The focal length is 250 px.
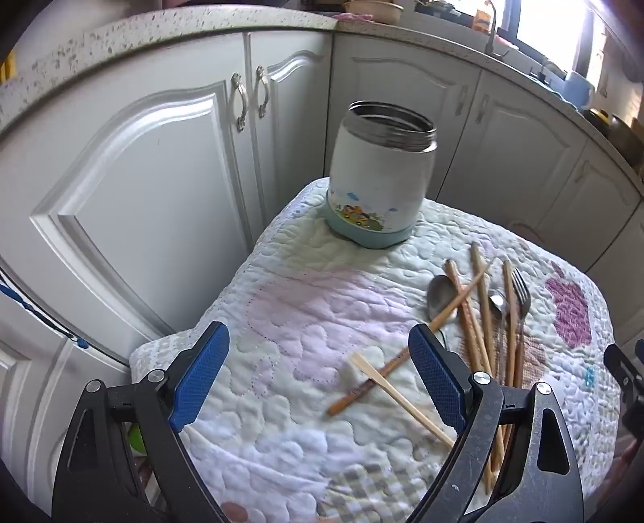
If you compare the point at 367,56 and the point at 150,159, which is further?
the point at 367,56

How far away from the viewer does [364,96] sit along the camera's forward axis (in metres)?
0.660

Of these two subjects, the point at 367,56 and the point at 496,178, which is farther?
the point at 496,178

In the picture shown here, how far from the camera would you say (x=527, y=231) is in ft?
2.342

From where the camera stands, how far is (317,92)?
24.23 inches

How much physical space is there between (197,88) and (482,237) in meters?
0.429

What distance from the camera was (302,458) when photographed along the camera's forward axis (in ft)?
0.440

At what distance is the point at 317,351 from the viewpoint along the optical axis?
0.606 ft

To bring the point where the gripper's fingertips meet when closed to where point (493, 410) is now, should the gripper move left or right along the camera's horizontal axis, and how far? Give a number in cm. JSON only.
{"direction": "right", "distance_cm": 5.4}

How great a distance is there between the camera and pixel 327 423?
0.152 metres

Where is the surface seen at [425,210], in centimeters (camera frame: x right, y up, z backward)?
(13.8, 6.9, -29.5)

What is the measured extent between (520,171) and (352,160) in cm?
81.3

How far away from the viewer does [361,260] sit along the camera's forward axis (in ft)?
0.798

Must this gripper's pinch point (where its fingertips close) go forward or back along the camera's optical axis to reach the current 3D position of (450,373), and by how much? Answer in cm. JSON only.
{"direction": "back", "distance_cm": 5.6}

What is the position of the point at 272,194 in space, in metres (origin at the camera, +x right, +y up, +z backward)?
(-0.117, 0.176, -0.611)

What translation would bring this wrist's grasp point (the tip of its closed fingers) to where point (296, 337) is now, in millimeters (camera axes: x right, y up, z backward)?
(-18, -24, -60)

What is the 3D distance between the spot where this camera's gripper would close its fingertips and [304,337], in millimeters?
66

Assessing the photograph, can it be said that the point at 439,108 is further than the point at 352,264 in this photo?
Yes

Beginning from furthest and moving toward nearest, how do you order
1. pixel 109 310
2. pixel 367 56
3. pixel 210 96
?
pixel 367 56 → pixel 210 96 → pixel 109 310

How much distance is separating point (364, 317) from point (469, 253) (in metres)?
0.157

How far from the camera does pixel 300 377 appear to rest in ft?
0.565

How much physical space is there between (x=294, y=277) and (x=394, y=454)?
0.569 feet

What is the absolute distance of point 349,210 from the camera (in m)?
0.230

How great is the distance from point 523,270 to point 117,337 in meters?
0.557

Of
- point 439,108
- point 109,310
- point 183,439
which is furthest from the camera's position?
point 439,108

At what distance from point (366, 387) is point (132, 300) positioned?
318 mm

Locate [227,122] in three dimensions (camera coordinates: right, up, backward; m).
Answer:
(-0.149, 0.231, -0.342)
